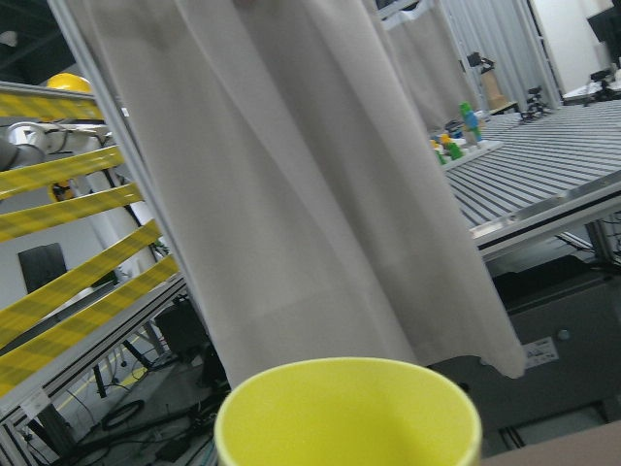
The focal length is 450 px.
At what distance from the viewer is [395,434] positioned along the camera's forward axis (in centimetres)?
16.0

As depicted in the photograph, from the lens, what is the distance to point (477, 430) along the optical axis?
12.9cm

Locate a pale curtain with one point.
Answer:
(291, 194)

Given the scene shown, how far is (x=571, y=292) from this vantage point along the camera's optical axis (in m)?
1.108

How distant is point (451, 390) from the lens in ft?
0.468

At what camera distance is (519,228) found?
88.8cm

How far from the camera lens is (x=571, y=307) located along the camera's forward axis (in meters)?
1.113

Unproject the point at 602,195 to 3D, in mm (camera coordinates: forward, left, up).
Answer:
(848, -551, 74)

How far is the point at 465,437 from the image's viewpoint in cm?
13.5

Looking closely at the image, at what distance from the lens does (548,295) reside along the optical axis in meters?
1.136
